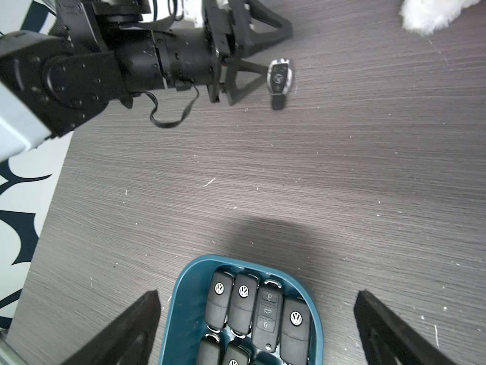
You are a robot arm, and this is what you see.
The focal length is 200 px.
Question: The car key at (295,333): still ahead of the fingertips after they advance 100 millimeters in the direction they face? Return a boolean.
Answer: false

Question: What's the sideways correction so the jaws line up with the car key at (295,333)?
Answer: Just about 33 millimeters to the right.

